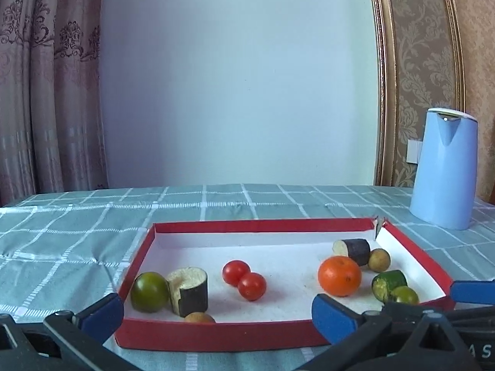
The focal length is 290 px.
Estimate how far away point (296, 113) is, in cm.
106.8
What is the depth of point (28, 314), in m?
0.233
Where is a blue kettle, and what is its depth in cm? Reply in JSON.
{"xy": [444, 183], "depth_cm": 42.3}
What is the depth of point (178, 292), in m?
0.235
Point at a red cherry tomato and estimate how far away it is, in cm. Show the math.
Pixel: (252, 285)
Endpoints: (242, 276), (262, 296)
Size in pixels = √((262 - 242)² + (296 - 276)²) = 28 px
Real size ≈ 2.6 cm
Distance = focal length · real size / size in pixels = 290 · 2.6 / 28 = 26.9 cm
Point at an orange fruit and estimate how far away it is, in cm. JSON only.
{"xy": [340, 275], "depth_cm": 25.8}
